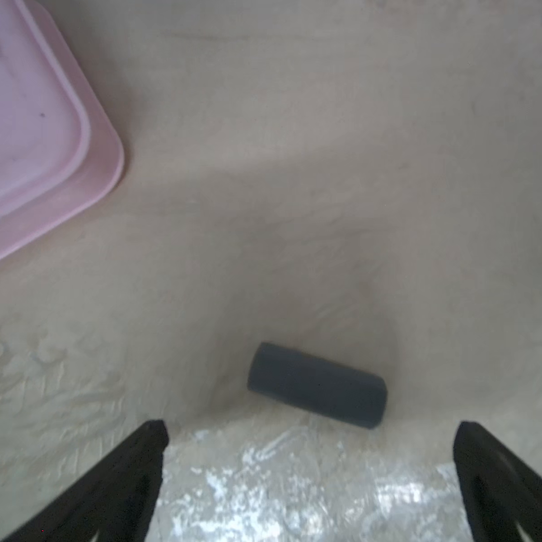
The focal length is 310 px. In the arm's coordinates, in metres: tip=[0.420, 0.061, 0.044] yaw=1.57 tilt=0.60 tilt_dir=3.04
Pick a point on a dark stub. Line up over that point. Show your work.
Dark stub: at (315, 391)
Where the gripper would land: (308, 416)
Error right in the picture: about 0.003 m
Error up in the picture: about 0.009 m
Picture right, in the arm's axes = (cos(yaw), sin(yaw)) = (cos(1.57), sin(1.57)) = (0.001, 1.000)
Picture up, in the arm's axes = (-sin(yaw), cos(yaw)) = (-1.000, 0.001)
Move = error right * picture right + error up * picture up = 0.003 * (0.001, 1.000) + 0.009 * (-1.000, 0.001) = (-0.009, 0.003) m
New position = tip + move = (0.420, 0.061) + (-0.009, 0.003) = (0.411, 0.064) m
Distance to move = sqrt((-0.009)^2 + 0.003^2) = 0.009 m
Lined up to begin with (within 0.02 m)? 0.009 < 0.02, so yes
